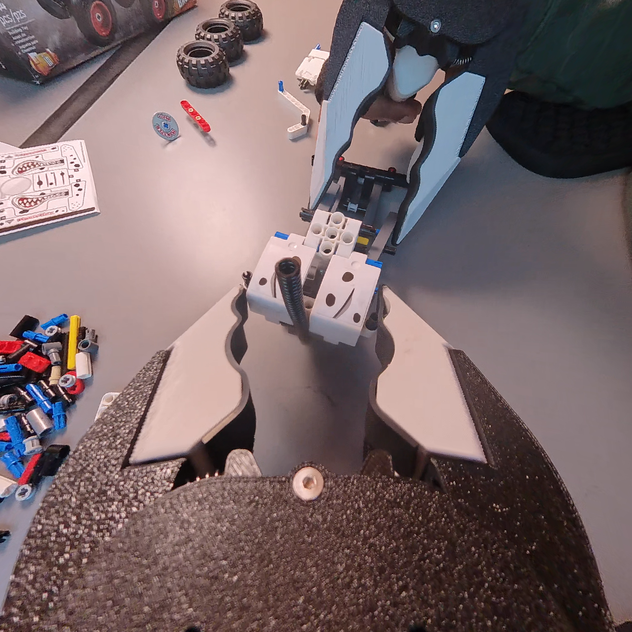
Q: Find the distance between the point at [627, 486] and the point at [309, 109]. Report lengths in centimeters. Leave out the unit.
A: 41.0
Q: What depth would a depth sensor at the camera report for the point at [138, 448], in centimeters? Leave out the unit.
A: 6.2
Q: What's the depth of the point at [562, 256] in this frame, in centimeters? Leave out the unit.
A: 22.4
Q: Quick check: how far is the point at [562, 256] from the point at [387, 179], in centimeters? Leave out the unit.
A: 16.1
